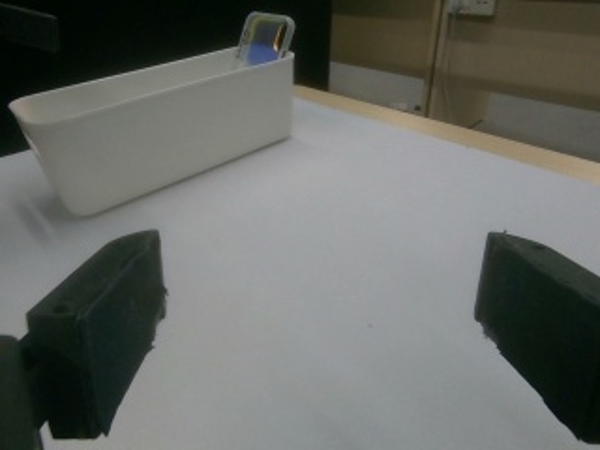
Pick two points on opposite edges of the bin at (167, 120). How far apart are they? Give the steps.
Actual span ≈ 26.5 cm
Edge pixels: (39, 162), (293, 69)
Span in the image = √((293 − 39)² + (162 − 69)²) = 270 px
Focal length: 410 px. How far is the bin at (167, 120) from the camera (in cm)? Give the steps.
Depth = focal length × actual span / span in the image = 410 × 26.5 / 270 = 40.2 cm
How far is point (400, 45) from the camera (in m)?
1.750
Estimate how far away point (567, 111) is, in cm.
153.9
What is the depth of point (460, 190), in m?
0.374
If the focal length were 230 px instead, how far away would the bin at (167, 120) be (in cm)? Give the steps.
Depth = focal length × actual span / span in the image = 230 × 26.5 / 270 = 22.6 cm
